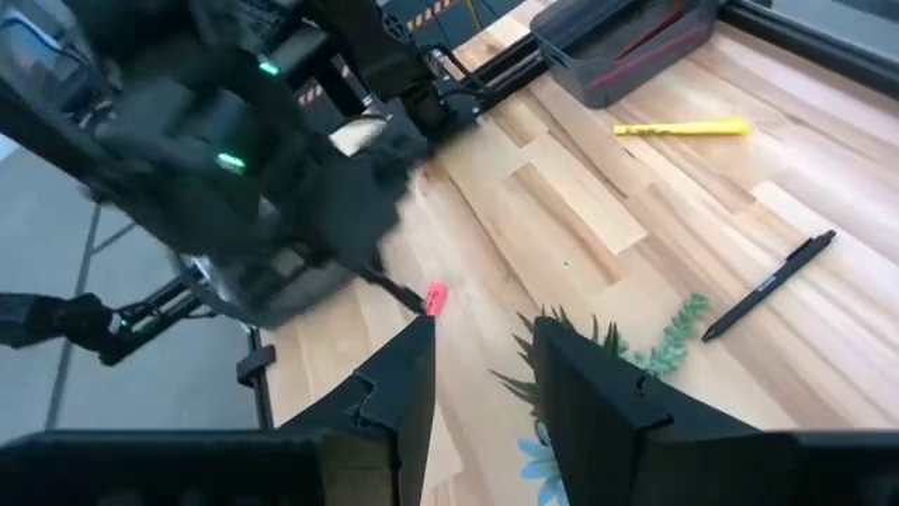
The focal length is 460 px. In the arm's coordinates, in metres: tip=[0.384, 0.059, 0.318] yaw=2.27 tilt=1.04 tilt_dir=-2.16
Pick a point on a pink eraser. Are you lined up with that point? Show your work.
Pink eraser: pixel (438, 290)
Spot straight below the gripper: (642, 501)
Offset right in the picture ≈ -0.171 m
Offset up in the picture ≈ 0.229 m
Picture right, in the arm's axes = (cos(yaw), sin(yaw)) = (cos(2.27), sin(2.27)) = (-0.644, 0.765)
Picture up, in the arm's axes = (-sin(yaw), cos(yaw)) = (-0.765, -0.644)
Move = offset right × picture right + offset up × picture up = -0.171 × (-0.644, 0.765) + 0.229 × (-0.765, -0.644) = (-0.065, -0.278) m
Target = tip + move = (0.384, 0.059) + (-0.065, -0.278) = (0.319, -0.219) m
Length of the move = √((-0.065)² + (-0.278)²) = 0.285 m
Lined up (within 0.02 m)? 0.285 ≥ 0.02, so no
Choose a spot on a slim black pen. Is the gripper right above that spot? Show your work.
Slim black pen: pixel (812, 246)
Spot straight below the gripper: (642, 501)
Offset right in the picture ≈ 0.185 m
Offset up in the picture ≈ 0.184 m
Picture right, in the arm's axes = (cos(yaw), sin(yaw)) = (cos(2.27), sin(2.27)) = (-0.644, 0.765)
Picture up, in the arm's axes = (-sin(yaw), cos(yaw)) = (-0.765, -0.644)
Move = offset right × picture right + offset up × picture up = 0.185 × (-0.644, 0.765) + 0.184 × (-0.765, -0.644) = (-0.260, 0.023) m
Target = tip + move = (0.384, 0.059) + (-0.260, 0.023) = (0.124, 0.082) m
Length of the move = √((-0.260)² + 0.023²) = 0.261 m
Lined up (within 0.02 m)? 0.261 ≥ 0.02, so no
